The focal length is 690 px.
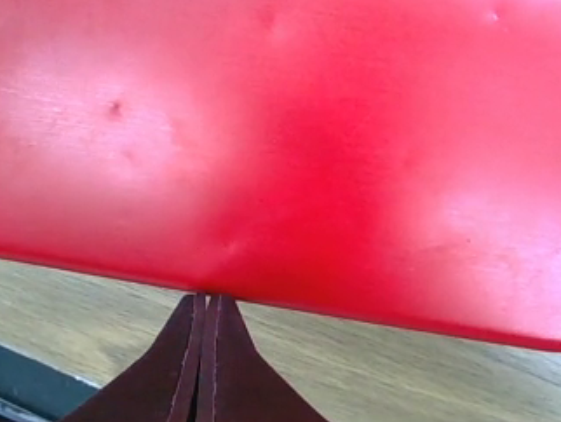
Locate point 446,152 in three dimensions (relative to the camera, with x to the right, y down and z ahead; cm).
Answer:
(3.0, -1.1, 12.6)

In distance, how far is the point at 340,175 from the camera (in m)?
0.13

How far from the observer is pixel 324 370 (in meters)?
0.21

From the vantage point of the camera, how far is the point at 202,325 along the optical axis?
12.4cm

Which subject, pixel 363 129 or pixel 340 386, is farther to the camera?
pixel 340 386

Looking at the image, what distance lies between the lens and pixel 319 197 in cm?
13.0

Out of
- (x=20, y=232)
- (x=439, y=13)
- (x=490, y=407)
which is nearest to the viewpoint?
(x=439, y=13)

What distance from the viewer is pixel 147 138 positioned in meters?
0.13

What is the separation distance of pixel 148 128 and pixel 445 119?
55 mm

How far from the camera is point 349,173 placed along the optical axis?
0.13 metres

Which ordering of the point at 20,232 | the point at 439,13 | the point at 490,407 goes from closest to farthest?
1. the point at 439,13
2. the point at 20,232
3. the point at 490,407

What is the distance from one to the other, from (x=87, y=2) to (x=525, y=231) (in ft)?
0.30

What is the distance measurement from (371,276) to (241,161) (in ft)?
0.11

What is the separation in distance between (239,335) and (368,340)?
0.332ft

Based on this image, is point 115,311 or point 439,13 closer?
point 439,13

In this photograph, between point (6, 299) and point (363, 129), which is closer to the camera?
point (363, 129)

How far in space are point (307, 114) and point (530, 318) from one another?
0.190 ft

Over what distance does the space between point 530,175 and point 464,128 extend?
1.5 centimetres

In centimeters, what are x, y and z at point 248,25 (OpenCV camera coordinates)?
(-0.6, -3.3, 12.2)

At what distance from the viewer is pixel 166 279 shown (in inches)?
5.47

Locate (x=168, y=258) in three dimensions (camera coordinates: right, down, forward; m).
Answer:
(-0.023, 0.010, 0.137)

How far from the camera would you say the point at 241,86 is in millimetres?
126

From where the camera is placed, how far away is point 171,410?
3.32 inches
